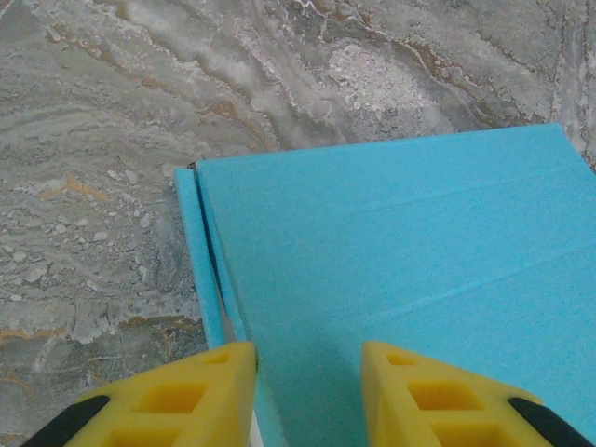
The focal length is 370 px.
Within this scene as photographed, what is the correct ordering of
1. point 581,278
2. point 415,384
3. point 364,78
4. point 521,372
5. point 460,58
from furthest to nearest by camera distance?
point 460,58, point 364,78, point 581,278, point 521,372, point 415,384

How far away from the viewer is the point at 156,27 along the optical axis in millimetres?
142

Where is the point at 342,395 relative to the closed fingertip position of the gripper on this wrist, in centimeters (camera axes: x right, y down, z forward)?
(0.9, 1.1, 0.4)

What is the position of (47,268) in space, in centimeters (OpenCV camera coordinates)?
(-8.6, 1.5, 12.2)

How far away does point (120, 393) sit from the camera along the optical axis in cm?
6.4

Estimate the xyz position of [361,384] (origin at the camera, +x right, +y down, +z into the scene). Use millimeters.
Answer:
(15, 40, 92)

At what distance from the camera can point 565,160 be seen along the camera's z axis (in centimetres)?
17.8

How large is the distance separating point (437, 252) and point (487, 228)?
2.9cm

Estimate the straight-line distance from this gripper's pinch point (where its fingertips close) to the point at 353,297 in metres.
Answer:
0.026

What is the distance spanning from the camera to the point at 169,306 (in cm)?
13.7

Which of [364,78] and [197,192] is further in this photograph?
[364,78]

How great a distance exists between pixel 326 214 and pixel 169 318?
0.234ft

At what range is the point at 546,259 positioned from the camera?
0.469 ft

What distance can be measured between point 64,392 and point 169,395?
0.255 ft

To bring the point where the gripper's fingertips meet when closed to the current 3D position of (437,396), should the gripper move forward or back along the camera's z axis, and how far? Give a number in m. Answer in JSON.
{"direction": "back", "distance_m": 0.023}

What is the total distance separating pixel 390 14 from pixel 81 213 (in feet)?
0.577

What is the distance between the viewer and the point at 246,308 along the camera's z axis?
100 mm

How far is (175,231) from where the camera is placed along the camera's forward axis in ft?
0.459

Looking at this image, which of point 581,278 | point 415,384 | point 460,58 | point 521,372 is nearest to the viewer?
point 415,384

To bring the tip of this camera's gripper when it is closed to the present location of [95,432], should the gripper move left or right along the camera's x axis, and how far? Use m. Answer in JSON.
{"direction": "left", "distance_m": 0.032}

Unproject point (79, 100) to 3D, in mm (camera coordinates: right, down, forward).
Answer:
(-80, -44, 129)

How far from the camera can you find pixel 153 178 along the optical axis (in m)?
0.138

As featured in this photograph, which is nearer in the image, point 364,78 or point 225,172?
point 225,172

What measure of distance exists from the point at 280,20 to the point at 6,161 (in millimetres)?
122

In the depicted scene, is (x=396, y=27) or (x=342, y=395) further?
(x=396, y=27)

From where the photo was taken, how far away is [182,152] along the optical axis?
143 mm

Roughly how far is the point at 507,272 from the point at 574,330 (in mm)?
31
